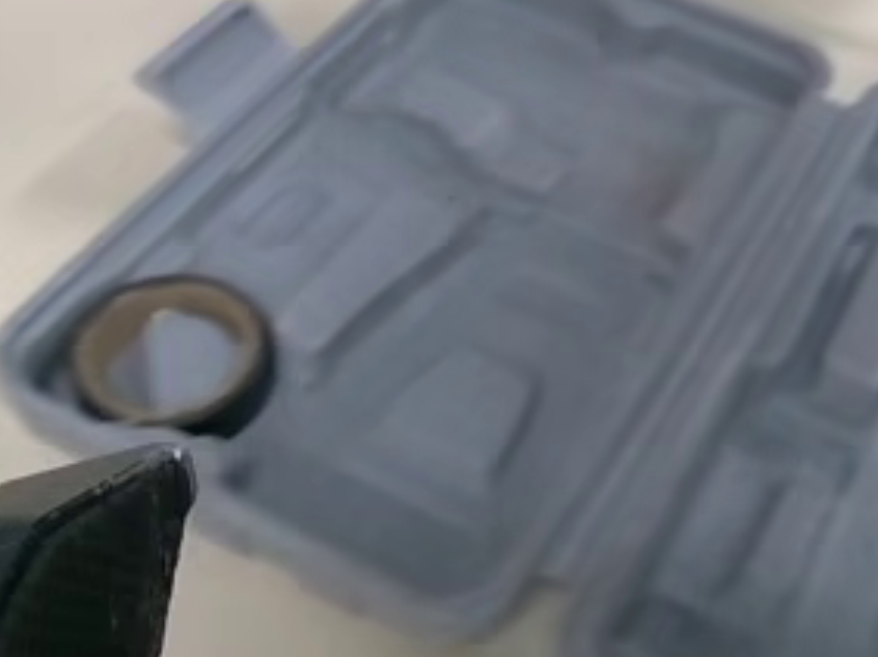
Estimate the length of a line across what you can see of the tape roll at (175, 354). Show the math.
Physical span ≈ 4.2 cm
Endpoints: (70, 354), (272, 354)
Apparent span = 272 - 70 = 202 px
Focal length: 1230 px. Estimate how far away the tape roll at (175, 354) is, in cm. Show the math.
Distance from the camera = focal length · physical span / apparent span = 1230 · 4.2 / 202 = 25.6 cm
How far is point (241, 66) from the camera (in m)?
0.299
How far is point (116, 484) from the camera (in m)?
0.087
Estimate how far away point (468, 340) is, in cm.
26.9
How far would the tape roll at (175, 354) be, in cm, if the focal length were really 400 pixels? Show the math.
Distance from the camera = focal length · physical span / apparent span = 400 · 4.2 / 202 = 8.3 cm
